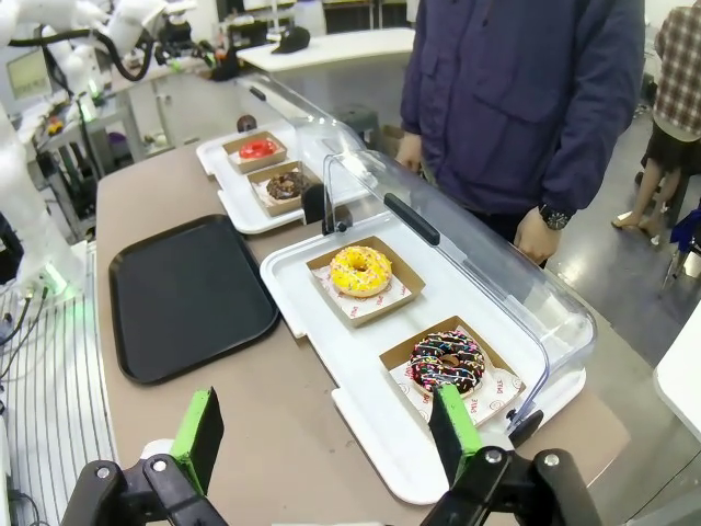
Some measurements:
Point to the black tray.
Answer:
187,294
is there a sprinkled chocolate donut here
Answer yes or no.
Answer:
Yes
